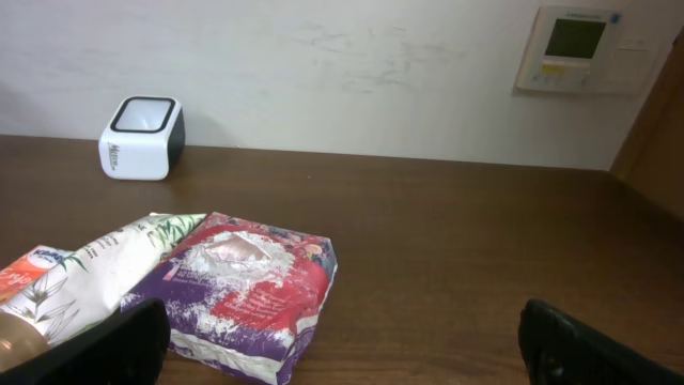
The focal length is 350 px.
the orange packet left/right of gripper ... left
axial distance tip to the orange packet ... 16.7cm
